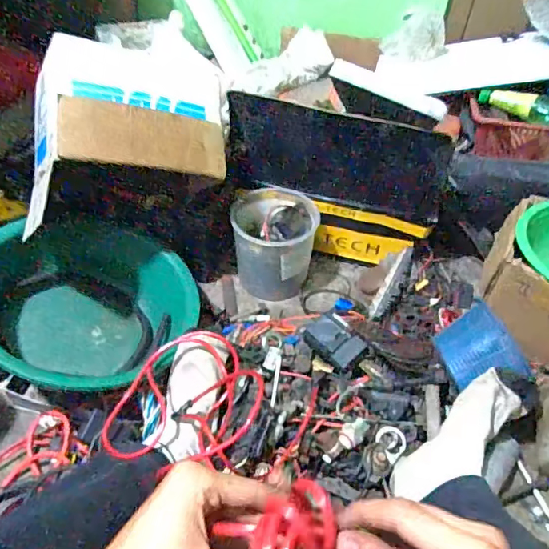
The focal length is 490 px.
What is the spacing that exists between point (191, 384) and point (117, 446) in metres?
0.135

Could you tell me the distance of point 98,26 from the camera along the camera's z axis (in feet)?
3.295

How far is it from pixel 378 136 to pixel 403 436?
1.764ft

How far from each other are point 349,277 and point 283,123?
1.136ft

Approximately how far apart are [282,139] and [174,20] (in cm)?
41.7

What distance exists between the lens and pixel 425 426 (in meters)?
0.758

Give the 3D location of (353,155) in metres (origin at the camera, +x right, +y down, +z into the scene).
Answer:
(0.152, -0.229, 0.947)

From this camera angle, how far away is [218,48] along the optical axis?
1.070 metres

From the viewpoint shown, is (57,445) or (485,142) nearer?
(57,445)

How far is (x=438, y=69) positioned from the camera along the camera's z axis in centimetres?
101.7

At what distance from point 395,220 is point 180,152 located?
448mm

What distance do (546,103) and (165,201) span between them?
2.446 ft

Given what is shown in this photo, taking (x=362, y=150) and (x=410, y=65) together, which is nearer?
(x=362, y=150)

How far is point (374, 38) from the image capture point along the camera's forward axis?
1117 mm

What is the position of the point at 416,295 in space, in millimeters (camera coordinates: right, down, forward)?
(281, 42, 970)

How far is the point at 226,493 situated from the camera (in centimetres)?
29.2

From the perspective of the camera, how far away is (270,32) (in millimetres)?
1155

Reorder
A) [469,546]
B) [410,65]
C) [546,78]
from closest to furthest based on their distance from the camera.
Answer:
[469,546]
[546,78]
[410,65]

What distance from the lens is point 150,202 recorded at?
0.898 metres

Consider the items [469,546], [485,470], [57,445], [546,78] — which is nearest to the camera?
[469,546]

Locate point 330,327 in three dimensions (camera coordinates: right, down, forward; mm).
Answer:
(96, 92, 843)

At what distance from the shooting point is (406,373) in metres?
0.810

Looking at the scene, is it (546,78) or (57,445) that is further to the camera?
(546,78)
